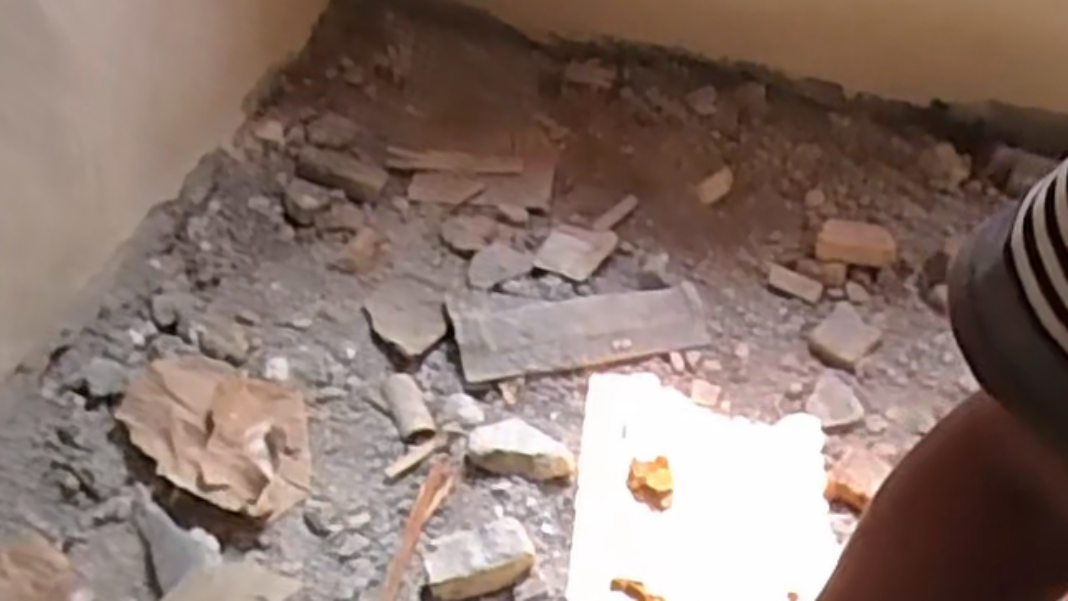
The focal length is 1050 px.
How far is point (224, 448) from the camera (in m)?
1.53
